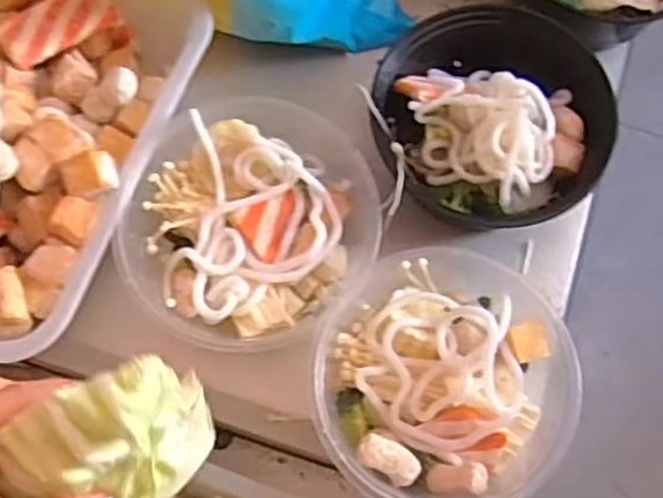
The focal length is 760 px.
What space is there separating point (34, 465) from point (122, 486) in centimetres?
4.7

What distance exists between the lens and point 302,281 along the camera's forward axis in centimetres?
51.9

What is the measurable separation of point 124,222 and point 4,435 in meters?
0.17

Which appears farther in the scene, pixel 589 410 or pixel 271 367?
pixel 589 410

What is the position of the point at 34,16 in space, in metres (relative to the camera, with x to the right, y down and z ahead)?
(-0.213, -0.167, 0.560)

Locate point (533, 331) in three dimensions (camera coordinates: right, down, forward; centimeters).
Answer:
(12.6, 5.1, 47.1)

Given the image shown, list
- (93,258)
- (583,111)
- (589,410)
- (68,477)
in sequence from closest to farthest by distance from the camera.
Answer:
1. (68,477)
2. (93,258)
3. (583,111)
4. (589,410)

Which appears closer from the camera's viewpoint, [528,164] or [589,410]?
[528,164]

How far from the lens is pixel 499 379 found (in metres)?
0.49

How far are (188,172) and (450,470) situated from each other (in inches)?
10.21

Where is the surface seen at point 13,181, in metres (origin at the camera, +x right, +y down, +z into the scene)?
(-0.200, -0.043, 0.493)

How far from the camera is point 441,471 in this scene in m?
0.47

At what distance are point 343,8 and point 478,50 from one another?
109mm

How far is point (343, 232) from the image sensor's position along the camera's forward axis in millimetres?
526

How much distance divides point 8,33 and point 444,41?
0.32 metres

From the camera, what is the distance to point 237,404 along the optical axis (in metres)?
0.54

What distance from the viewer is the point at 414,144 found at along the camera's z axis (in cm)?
53.7

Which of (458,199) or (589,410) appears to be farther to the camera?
(589,410)

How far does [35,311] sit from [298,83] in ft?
0.90

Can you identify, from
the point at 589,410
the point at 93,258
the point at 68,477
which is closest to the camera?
the point at 68,477

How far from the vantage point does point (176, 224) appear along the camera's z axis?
514 mm

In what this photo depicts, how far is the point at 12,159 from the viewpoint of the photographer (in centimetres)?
47.2

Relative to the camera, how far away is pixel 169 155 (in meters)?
0.52
